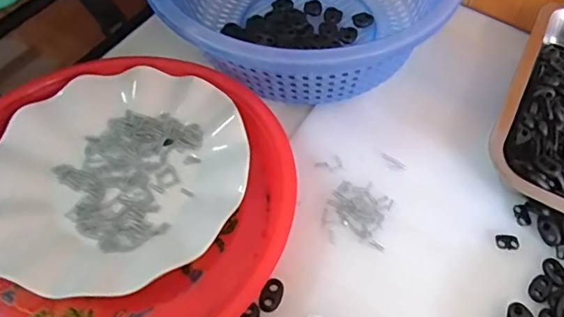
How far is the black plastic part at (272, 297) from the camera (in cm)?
35.7
